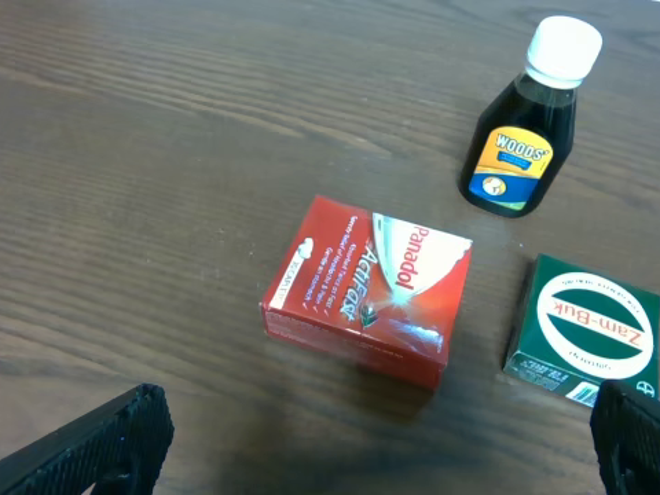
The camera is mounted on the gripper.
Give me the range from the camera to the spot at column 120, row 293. 9.4 inches
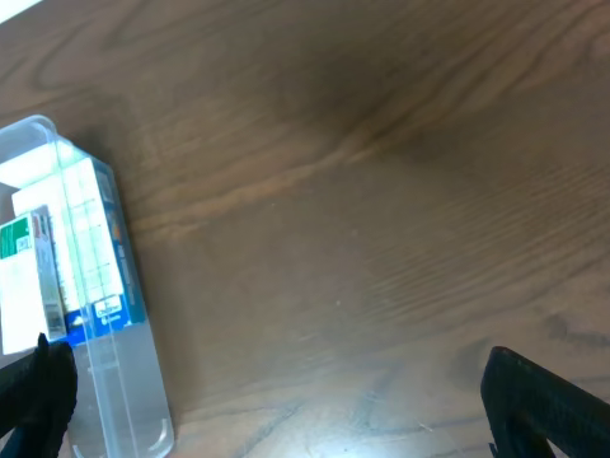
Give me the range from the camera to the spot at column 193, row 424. 14.4 inches
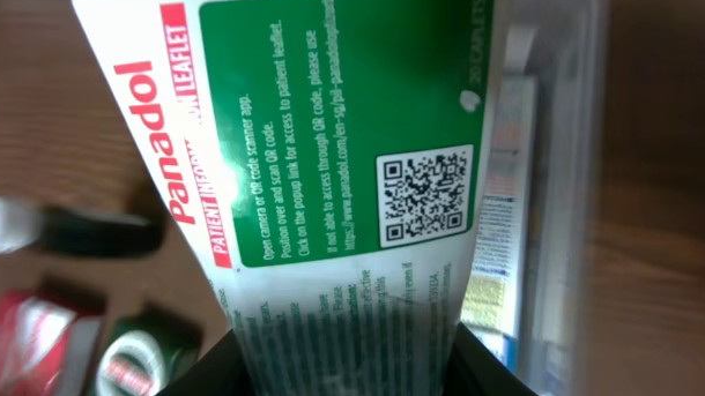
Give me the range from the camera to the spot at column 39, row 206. 14.0 inches
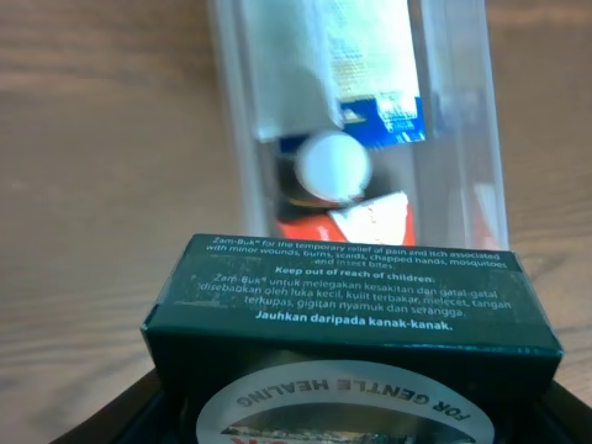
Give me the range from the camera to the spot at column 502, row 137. 11.7 inches
